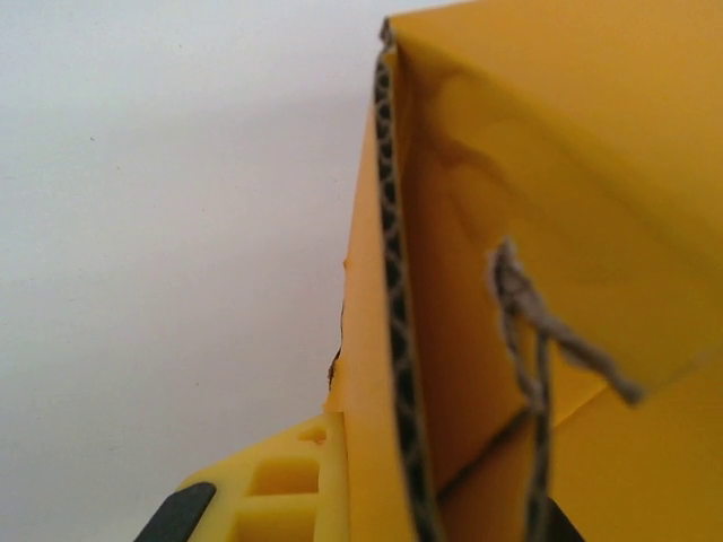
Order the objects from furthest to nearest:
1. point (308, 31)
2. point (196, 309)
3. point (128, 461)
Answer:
point (308, 31), point (196, 309), point (128, 461)

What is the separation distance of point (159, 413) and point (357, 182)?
0.484ft

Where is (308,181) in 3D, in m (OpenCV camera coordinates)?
(-0.026, -0.048, 0.239)

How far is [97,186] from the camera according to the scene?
0.720 ft

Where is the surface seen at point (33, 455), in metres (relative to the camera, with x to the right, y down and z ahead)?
(-0.124, 0.070, 0.167)

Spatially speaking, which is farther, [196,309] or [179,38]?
[179,38]

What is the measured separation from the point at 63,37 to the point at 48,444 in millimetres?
229

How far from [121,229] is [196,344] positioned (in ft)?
0.229

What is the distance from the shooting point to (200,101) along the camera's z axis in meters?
0.252

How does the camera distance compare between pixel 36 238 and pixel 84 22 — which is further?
pixel 84 22

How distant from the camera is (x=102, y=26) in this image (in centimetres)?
26.6

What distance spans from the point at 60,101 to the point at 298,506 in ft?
0.868

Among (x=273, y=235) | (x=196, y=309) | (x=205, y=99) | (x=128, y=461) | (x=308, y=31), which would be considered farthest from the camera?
(x=308, y=31)

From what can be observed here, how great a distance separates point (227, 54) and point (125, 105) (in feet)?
0.227

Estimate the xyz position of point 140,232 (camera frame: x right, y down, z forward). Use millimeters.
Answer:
(-104, -19, 212)

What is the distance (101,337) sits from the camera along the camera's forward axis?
18.9cm

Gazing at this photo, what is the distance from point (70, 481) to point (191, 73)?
0.713ft

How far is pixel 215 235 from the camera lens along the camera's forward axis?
0.712 ft

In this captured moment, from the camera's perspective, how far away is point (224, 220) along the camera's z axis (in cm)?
22.1

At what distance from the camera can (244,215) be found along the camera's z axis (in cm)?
22.4

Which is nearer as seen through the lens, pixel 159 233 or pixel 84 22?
pixel 159 233

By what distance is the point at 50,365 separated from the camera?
18.1 cm

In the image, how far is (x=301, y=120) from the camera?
0.256 m
